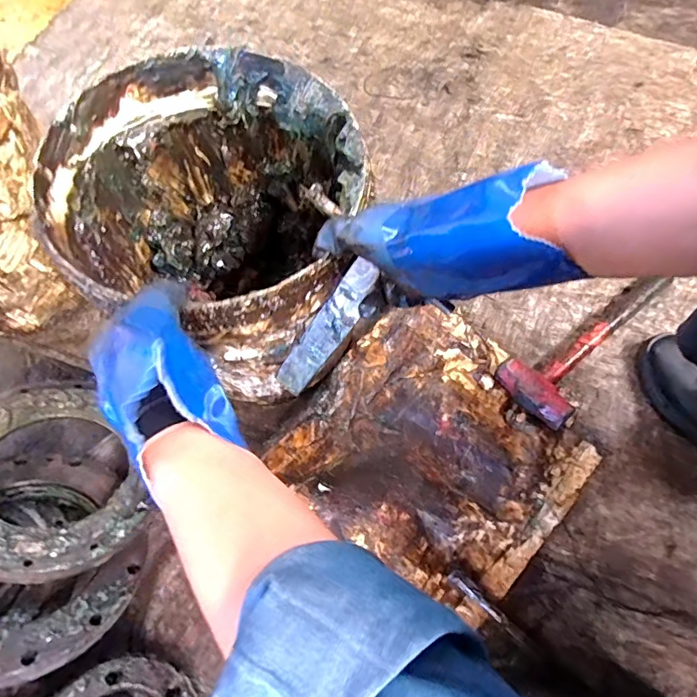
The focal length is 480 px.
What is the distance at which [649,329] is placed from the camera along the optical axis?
69.4 centimetres

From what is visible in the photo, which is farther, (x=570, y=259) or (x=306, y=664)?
(x=570, y=259)

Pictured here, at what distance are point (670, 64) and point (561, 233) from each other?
0.82 meters

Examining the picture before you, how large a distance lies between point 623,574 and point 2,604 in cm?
70.5

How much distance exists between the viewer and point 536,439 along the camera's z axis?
2.079 feet

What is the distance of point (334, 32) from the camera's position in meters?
0.96

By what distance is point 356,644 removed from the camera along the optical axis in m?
0.17

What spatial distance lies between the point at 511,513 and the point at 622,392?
0.24 metres

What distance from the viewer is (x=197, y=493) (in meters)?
0.24

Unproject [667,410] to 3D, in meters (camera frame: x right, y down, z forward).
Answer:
(0.427, 0.084, 0.643)

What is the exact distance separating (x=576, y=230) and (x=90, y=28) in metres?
1.11

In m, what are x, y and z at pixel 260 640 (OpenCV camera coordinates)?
(-0.032, 0.107, 0.176)

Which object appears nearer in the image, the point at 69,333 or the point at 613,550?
the point at 613,550

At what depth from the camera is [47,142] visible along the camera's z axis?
446mm

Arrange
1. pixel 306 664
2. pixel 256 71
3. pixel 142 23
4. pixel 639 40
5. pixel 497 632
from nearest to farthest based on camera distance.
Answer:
pixel 306 664 < pixel 256 71 < pixel 497 632 < pixel 639 40 < pixel 142 23

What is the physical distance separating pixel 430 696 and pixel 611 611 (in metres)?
0.53

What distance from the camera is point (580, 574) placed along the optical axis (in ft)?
1.91

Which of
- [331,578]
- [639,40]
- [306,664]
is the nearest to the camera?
[306,664]

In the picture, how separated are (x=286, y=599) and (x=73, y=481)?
533mm

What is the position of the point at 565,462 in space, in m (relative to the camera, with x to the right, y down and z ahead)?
(0.283, 0.149, 0.626)

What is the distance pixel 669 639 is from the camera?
555 millimetres

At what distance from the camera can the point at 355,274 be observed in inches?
16.89

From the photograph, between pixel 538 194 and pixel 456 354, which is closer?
pixel 538 194
